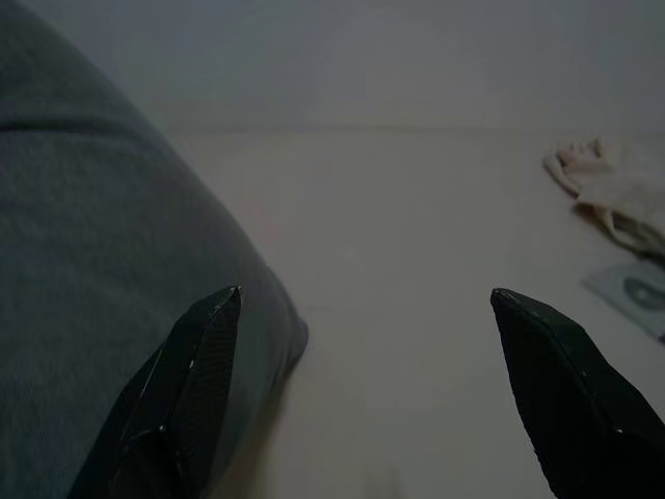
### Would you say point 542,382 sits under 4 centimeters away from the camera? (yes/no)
No

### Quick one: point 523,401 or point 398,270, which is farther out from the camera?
Point 398,270

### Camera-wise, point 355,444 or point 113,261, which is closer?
Point 113,261

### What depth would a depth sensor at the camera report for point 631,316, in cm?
Around 40.7 centimeters

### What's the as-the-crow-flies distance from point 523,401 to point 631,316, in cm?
Around 39.8 centimeters

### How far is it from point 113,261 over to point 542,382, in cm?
Around 14.1 centimeters

